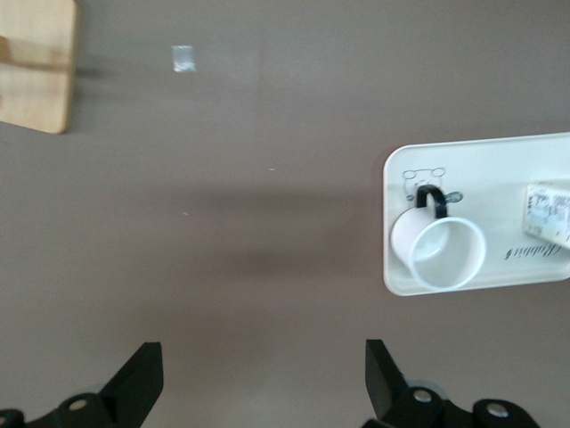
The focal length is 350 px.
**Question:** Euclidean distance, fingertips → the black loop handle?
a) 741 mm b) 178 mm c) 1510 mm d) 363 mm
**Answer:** d) 363 mm

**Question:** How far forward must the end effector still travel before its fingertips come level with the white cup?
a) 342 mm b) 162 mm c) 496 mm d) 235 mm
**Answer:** a) 342 mm

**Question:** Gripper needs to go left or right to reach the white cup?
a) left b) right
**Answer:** b) right

